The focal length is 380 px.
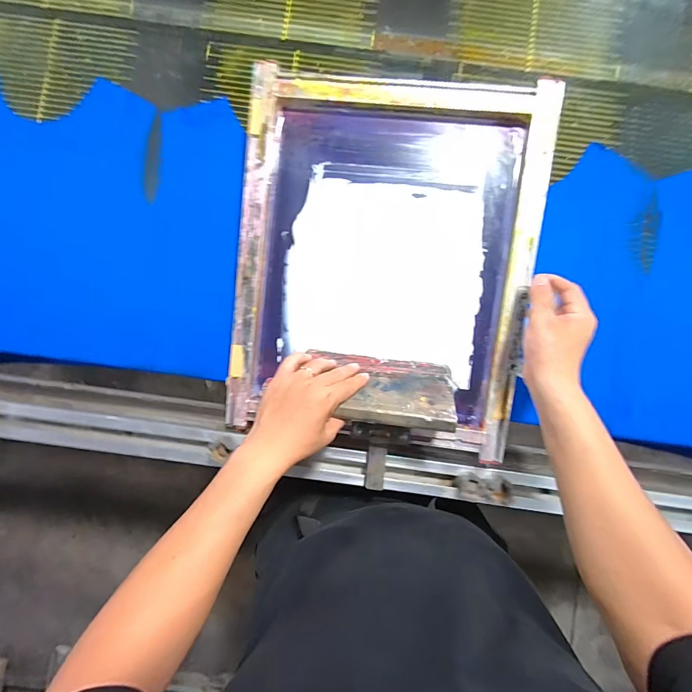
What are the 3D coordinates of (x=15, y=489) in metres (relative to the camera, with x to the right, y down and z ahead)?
(-1.150, 0.499, 1.313)

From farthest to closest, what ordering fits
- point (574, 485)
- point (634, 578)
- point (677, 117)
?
1. point (677, 117)
2. point (574, 485)
3. point (634, 578)

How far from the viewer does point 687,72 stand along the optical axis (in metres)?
0.60

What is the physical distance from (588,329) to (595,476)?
0.514 ft

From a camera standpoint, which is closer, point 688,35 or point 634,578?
point 634,578

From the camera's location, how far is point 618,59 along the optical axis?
0.60 metres

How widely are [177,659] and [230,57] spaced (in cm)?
78.6

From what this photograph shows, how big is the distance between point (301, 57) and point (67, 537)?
1688mm

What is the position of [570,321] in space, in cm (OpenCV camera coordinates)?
(25.0, -2.7, 42.0)

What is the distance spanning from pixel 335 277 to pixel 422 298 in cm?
13.3

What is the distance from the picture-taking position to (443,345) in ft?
1.80

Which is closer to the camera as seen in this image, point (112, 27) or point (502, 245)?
point (502, 245)

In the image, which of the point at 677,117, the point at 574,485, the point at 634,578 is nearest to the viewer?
the point at 634,578

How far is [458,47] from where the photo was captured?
59.5 centimetres

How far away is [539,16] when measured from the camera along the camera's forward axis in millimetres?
605

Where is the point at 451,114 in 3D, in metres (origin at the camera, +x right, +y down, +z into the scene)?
(0.143, -0.313, 0.510)

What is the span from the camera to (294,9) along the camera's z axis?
61.2 cm

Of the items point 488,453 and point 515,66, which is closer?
point 488,453

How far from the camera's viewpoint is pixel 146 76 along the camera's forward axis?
62.0 centimetres

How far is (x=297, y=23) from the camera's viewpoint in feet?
2.00

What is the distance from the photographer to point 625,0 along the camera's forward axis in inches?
24.31

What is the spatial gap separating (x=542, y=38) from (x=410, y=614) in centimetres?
81.2

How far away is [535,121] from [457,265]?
19.8 cm
